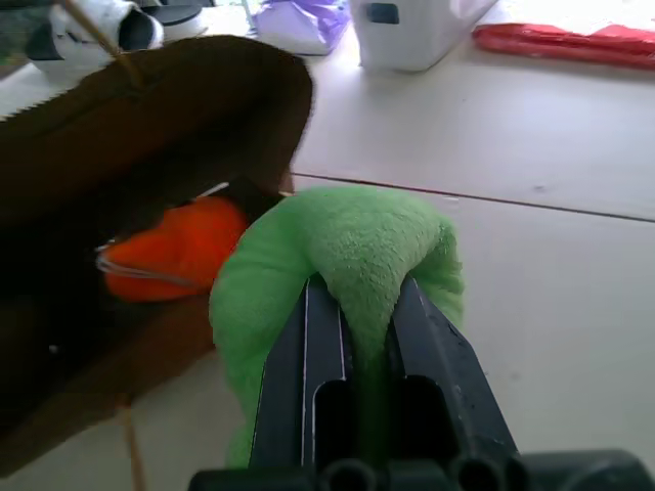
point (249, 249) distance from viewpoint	114 mm
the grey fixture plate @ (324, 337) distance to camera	Grey fixture plate not found
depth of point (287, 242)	105 mm
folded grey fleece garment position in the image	Not in view
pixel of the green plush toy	(338, 256)
